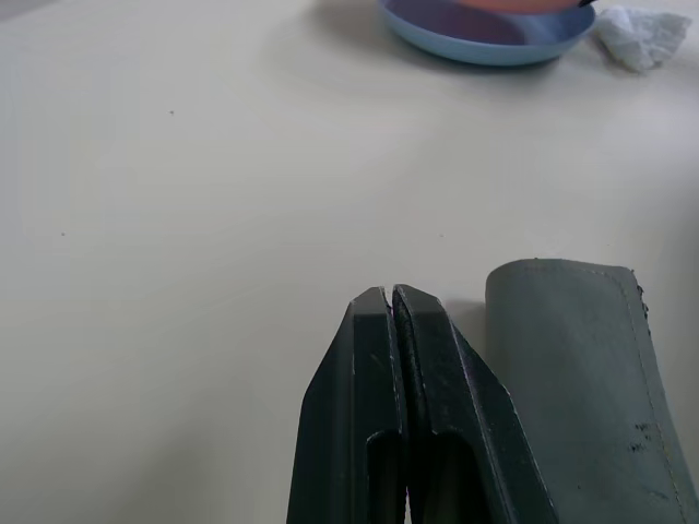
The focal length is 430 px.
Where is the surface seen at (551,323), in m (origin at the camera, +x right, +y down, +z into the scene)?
(0.072, 0.022, 0.154)

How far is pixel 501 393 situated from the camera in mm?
65

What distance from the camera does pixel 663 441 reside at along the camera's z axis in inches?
5.06

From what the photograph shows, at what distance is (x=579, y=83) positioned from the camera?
337mm

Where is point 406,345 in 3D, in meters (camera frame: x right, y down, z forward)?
(0.009, 0.014, 0.071)

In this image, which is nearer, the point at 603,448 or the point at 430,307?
the point at 430,307

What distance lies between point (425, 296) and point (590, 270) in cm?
11.7

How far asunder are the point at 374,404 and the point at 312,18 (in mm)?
408

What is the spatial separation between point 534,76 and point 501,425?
1.155ft

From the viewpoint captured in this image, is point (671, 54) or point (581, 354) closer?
point (581, 354)

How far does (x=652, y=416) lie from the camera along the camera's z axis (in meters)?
0.133

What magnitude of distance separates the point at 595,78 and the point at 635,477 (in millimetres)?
327

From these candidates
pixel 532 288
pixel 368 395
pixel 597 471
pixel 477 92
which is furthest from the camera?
pixel 477 92

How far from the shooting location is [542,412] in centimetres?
13.4

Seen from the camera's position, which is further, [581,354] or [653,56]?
[653,56]

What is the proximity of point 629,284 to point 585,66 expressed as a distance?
0.272 m

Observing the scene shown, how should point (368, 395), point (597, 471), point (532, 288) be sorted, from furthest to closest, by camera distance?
1. point (532, 288)
2. point (597, 471)
3. point (368, 395)

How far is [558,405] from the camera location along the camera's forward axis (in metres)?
0.134

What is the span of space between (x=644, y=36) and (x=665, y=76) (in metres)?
0.040

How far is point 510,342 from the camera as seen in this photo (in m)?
0.153

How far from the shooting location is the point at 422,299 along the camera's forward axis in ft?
0.268

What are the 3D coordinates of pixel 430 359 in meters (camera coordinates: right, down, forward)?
(0.013, 0.015, 0.067)

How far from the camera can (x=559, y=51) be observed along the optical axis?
1.143ft
